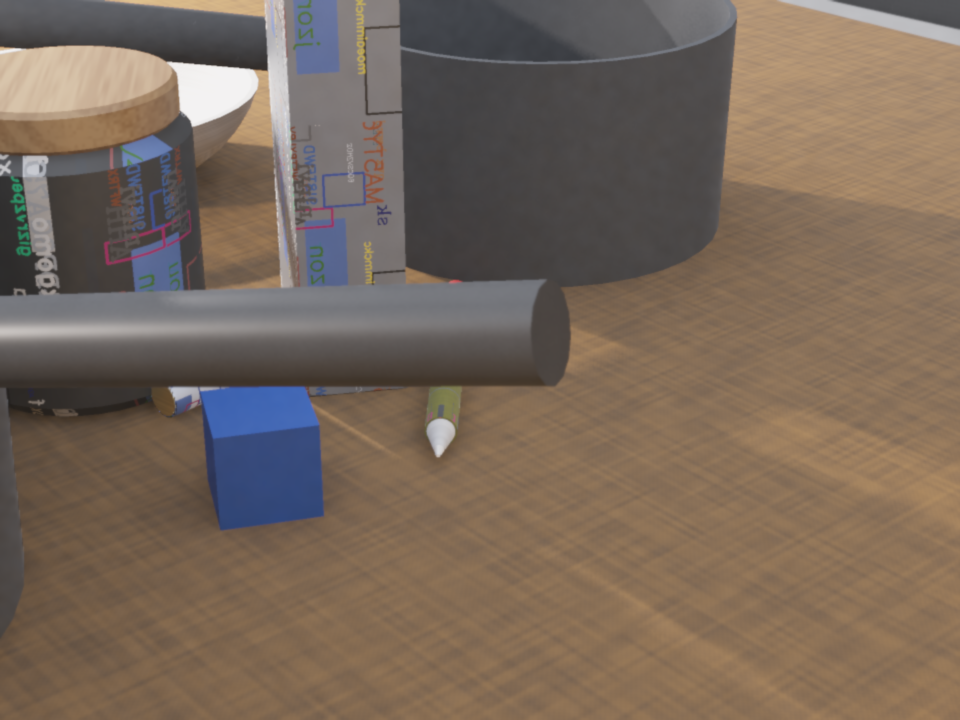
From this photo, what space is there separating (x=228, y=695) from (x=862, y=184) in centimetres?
46.5

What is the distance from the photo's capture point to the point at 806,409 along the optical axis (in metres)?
0.609

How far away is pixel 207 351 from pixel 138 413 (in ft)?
0.807

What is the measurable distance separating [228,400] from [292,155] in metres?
0.089

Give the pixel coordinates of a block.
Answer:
(262,455)

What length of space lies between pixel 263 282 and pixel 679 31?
23.0 centimetres

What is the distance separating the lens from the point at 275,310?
365 mm

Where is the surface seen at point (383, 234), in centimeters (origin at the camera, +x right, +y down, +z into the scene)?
(-3.3, -4.3, 59.6)

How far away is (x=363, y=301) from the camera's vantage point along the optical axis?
35.7 centimetres

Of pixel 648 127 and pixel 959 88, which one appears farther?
pixel 959 88

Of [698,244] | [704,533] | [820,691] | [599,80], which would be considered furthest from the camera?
[698,244]

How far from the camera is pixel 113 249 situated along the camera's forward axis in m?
0.578

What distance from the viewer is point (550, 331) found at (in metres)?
0.348

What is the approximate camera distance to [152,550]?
0.527m

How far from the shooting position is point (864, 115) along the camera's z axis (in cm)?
90.8

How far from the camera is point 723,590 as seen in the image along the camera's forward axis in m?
0.506

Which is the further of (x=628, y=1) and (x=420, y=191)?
(x=628, y=1)

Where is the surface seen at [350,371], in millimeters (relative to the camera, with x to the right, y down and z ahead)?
(-27, 2, 359)
